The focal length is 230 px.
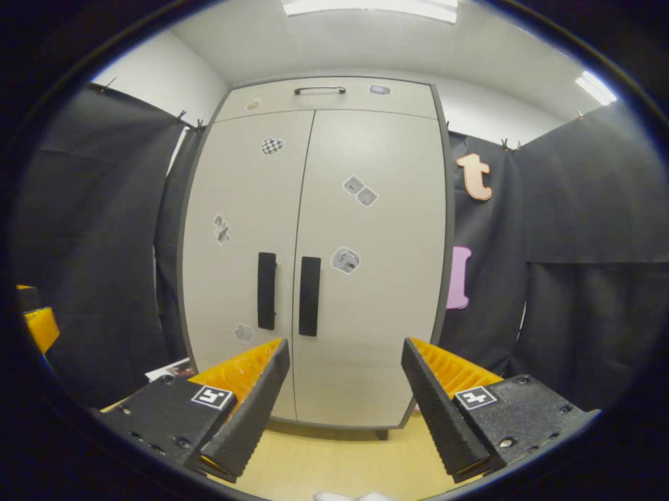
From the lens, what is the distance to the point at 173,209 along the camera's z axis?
2.924ft

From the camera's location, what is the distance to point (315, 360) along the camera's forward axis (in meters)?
0.369

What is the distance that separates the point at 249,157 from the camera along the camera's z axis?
38.4cm

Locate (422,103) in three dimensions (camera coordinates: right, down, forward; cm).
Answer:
(18.2, -35.9, 35.0)

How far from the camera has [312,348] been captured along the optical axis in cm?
36.9

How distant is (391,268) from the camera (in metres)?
0.354

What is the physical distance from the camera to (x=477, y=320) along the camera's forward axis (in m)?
0.849

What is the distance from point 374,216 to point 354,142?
162mm

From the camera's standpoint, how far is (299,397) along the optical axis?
375mm

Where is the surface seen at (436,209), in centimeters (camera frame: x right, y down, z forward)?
(17.2, -8.0, 34.6)

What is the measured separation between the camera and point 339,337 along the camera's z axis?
364mm

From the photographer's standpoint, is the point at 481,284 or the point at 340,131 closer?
the point at 340,131

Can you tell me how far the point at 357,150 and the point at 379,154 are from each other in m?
0.039

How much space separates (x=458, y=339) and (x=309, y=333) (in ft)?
2.824

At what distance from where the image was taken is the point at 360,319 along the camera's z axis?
1.179 ft

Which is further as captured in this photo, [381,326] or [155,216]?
[155,216]

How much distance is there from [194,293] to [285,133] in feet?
1.357

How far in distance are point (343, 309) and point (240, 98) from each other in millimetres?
599

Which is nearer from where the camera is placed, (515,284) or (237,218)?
(237,218)

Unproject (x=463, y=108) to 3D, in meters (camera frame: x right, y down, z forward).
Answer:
(0.844, -1.096, 1.022)

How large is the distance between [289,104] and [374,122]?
0.191 m
